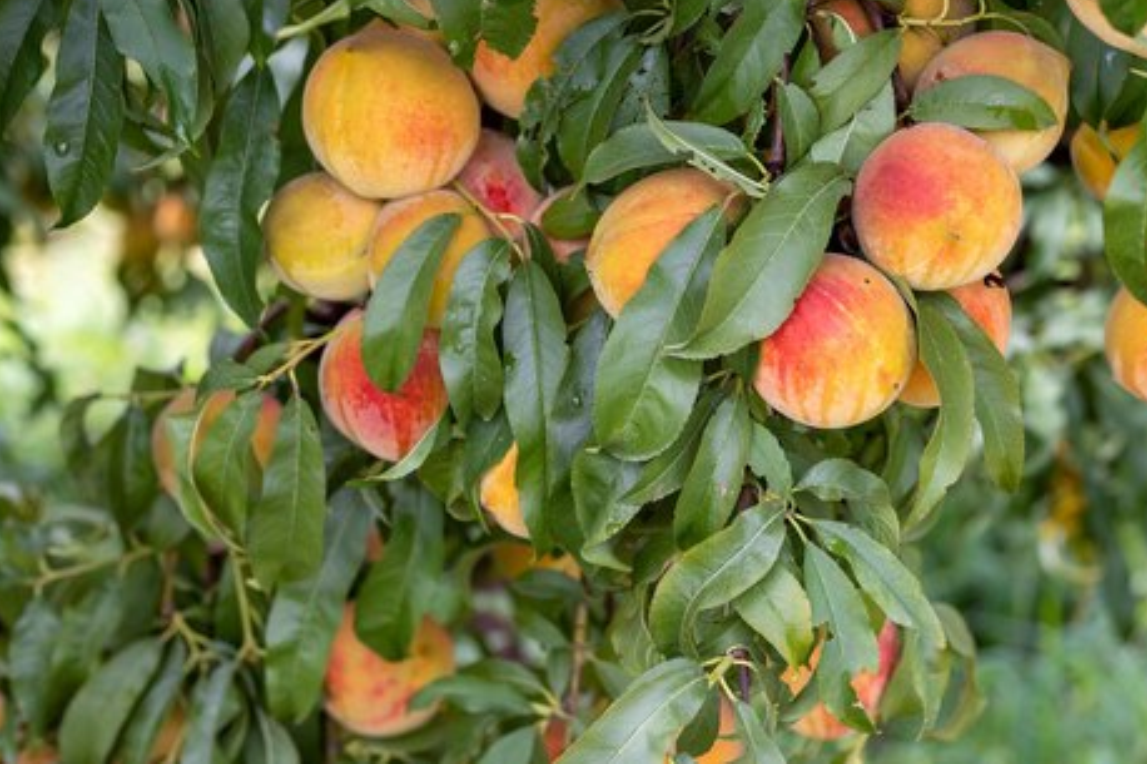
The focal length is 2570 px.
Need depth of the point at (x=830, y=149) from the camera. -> 102.9 centimetres
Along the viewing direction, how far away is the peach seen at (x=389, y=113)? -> 113.1 centimetres
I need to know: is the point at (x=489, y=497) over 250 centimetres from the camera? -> no
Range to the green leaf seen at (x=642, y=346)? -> 100.0 centimetres
